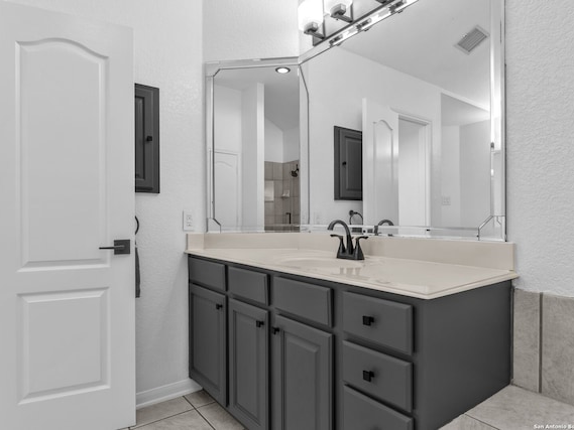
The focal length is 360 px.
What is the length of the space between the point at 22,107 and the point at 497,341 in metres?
2.26

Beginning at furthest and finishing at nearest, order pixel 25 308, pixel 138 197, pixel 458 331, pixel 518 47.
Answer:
pixel 138 197 > pixel 25 308 > pixel 518 47 > pixel 458 331

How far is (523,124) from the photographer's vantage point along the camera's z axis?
4.33 feet

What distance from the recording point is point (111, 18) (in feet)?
7.00

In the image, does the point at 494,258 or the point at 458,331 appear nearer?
the point at 458,331

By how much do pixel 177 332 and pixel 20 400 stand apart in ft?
2.68

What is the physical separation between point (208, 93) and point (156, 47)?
40 centimetres

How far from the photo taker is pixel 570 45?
3.92ft

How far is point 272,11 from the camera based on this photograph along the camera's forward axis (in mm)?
2510

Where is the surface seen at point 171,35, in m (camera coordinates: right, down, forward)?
(-0.73, -1.14, 2.33)

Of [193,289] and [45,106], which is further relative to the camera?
[193,289]

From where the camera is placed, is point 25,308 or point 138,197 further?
point 138,197

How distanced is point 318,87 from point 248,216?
37.7 inches

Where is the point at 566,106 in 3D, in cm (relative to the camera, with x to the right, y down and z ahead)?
(95, -37, 120)

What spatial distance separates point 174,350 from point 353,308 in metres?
1.57

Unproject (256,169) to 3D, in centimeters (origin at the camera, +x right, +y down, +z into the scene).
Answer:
(-20, -30, 243)

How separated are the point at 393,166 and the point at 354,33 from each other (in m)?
0.82

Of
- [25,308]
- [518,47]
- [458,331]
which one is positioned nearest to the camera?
[458,331]

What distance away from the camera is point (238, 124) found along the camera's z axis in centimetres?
245

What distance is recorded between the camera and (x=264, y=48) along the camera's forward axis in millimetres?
2496

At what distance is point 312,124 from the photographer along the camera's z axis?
7.89 ft

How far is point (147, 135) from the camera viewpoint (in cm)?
220

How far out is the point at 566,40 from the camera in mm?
1205
